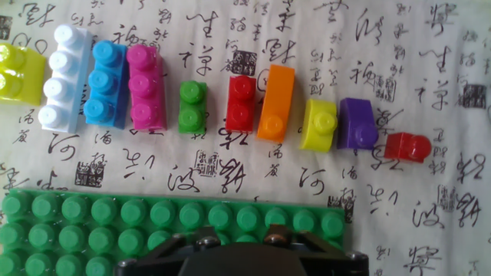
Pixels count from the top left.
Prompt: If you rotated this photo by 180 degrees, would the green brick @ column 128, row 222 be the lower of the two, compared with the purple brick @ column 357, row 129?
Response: no

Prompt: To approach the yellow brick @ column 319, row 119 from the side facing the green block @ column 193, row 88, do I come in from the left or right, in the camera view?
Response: left

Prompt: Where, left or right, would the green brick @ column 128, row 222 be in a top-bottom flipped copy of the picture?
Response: left

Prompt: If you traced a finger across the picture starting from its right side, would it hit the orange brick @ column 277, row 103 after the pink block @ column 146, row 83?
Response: no

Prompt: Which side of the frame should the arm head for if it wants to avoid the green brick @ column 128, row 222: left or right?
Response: right

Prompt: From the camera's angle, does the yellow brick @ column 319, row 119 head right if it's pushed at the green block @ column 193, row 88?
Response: no

